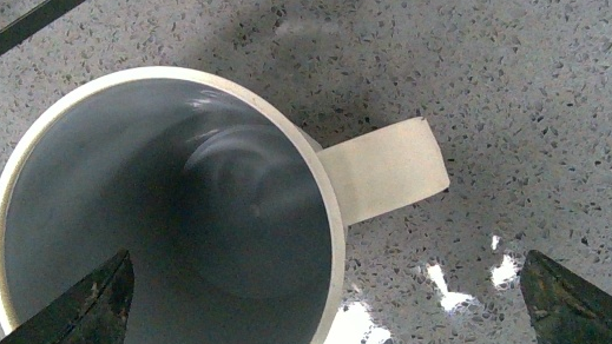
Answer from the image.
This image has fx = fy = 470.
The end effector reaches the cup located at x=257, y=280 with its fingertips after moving 18 millimetres to the left, 73 millimetres down and 68 millimetres forward.
